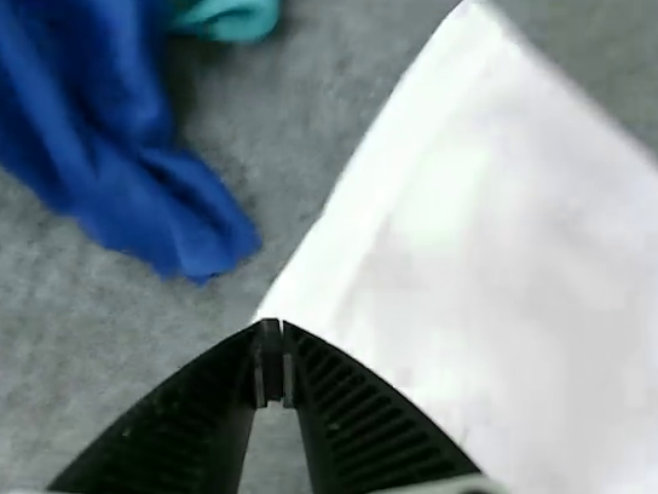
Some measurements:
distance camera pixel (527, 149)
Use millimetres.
Around 210 millimetres.

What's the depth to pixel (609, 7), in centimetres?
The depth is 21.0 centimetres.

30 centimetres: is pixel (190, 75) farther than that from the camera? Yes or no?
No

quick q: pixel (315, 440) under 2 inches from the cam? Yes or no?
No

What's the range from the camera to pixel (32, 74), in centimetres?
Roughly 12.8 centimetres.

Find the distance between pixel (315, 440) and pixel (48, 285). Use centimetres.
Around 13.7 centimetres, point to point.

